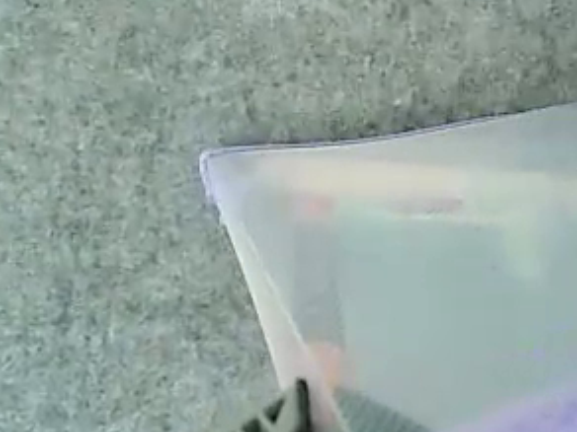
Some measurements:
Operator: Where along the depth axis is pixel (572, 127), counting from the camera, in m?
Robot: 0.265 m
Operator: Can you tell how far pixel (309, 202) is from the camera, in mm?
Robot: 252 mm
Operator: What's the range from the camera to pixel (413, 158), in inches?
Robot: 10.1 in
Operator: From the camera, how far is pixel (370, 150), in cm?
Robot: 25.9 cm
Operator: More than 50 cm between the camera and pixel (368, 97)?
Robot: no
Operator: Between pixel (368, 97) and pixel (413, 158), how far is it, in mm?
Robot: 29 mm
